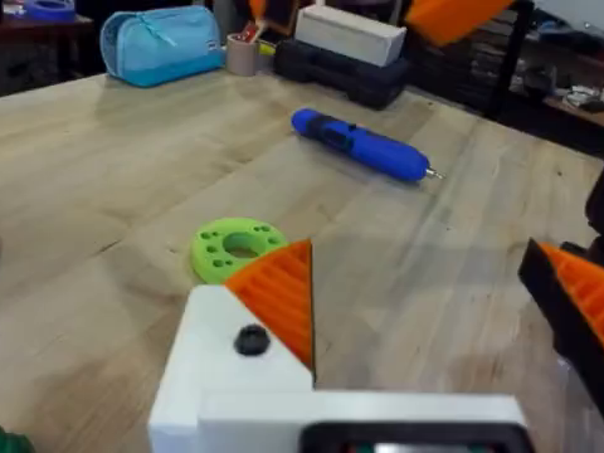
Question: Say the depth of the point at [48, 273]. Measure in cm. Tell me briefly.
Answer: Somewhere near 37.5 cm.

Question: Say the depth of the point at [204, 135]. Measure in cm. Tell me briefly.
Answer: Somewhere near 62.8 cm.

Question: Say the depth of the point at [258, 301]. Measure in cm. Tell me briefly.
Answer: Somewhere near 15.6 cm.

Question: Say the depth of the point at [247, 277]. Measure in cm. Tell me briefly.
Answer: Somewhere near 16.6 cm.

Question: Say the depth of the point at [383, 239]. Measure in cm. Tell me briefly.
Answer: Somewhere near 50.2 cm.

